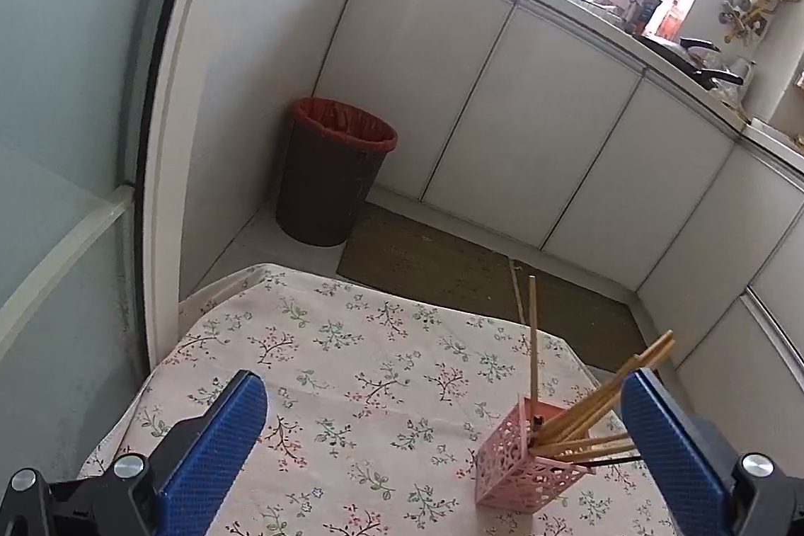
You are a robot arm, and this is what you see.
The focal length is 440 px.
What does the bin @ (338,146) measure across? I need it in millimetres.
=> Roughly 211 mm.
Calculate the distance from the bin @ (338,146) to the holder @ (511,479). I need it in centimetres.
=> Roughly 74.5 cm.
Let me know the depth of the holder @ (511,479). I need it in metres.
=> Roughly 0.355 m.
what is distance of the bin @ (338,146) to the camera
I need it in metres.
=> Roughly 0.889 m.
